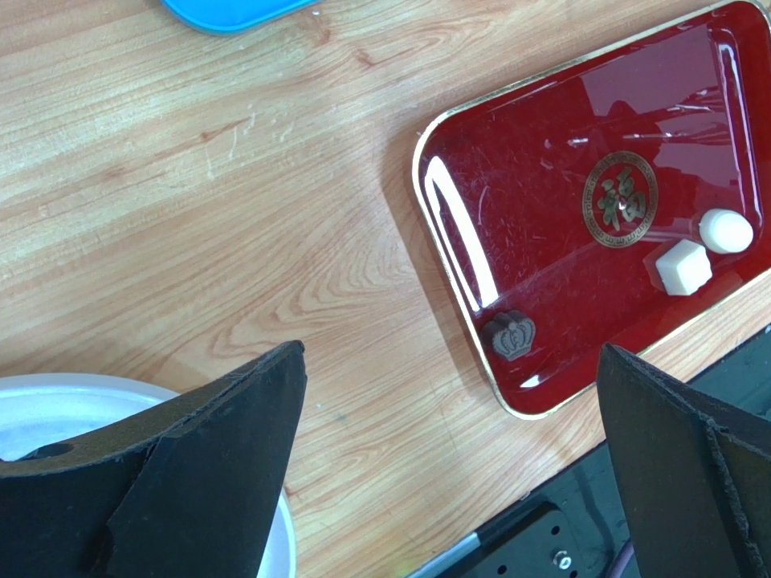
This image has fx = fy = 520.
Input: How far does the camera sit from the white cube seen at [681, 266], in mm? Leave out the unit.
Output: 307
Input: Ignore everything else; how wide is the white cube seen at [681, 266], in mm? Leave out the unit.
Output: 30
